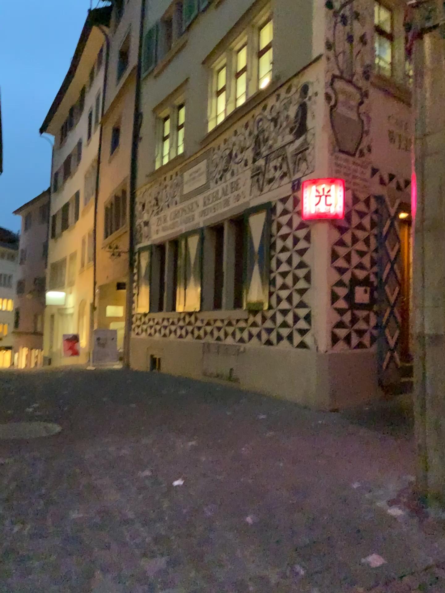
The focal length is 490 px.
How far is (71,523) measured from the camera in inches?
111

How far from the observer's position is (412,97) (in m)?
3.51

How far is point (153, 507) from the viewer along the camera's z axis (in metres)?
3.10

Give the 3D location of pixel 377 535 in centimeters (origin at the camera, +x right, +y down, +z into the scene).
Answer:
(89, 140, 281)

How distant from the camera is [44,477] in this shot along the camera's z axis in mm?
3510

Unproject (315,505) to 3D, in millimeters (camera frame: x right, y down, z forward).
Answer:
(606, 1392, 3176)

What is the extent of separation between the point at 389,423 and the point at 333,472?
1.47m

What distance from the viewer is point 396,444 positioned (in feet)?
14.2

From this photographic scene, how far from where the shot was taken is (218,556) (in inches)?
101

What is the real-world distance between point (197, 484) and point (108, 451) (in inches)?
39.2

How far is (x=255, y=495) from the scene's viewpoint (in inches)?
131

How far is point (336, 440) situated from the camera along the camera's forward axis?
4508mm

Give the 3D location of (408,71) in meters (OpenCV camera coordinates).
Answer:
(1.34, -1.57, 3.52)

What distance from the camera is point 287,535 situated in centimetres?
280
